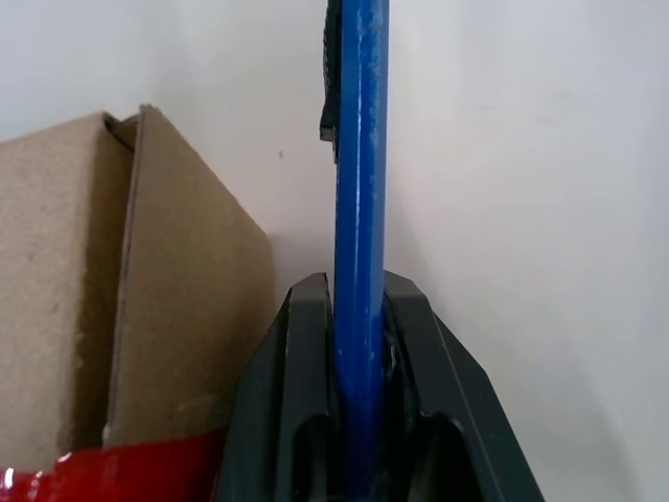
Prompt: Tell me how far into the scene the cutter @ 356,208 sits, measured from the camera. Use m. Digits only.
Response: 0.062

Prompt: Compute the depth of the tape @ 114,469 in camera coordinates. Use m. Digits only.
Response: 0.053

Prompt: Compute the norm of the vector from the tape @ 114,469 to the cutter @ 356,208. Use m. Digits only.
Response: 0.048

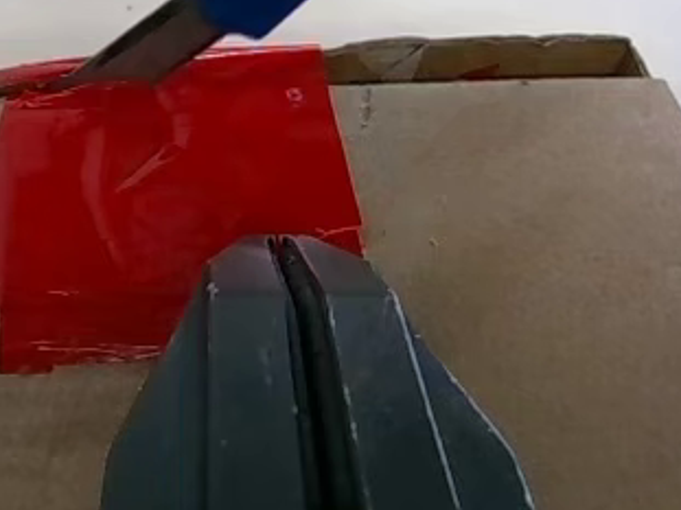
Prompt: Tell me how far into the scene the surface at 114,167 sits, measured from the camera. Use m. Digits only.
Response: 0.114

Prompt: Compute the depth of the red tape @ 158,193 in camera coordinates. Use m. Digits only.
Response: 0.112

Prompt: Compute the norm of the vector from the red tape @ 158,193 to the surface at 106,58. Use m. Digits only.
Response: 0.026

